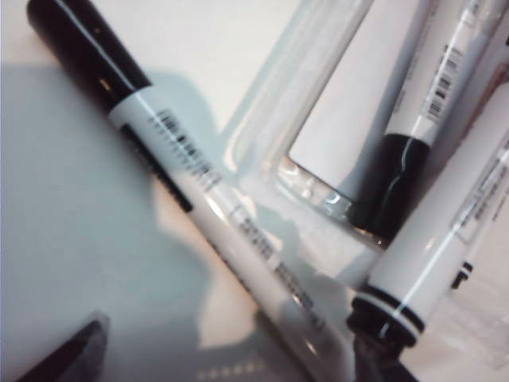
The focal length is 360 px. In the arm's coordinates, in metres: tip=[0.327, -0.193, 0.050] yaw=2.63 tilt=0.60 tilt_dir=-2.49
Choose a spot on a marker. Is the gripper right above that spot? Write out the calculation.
Marker: at (71, 27)
Where the gripper would land: (216, 316)
Error right in the image ~ -0.040 m
Error up in the image ~ 0.075 m
Image right, in the arm's axes = (cos(yaw), sin(yaw)) = (cos(2.63), sin(2.63)) = (-0.872, 0.490)
Image up, in the arm's axes = (-sin(yaw), cos(yaw)) = (-0.490, -0.872)
Move = error right * image right + error up * image up = -0.040 * (-0.872, 0.490) + 0.075 * (-0.490, -0.872) = (-0.002, -0.085) m
Target = tip + move = (0.327, -0.193) + (-0.002, -0.085) = (0.325, -0.278) m
Distance to move = sqrt((-0.002)**2 + (-0.085)**2) = 0.085 m
Lined up (within 0.02 m)? 0.085 >= 0.02, so no
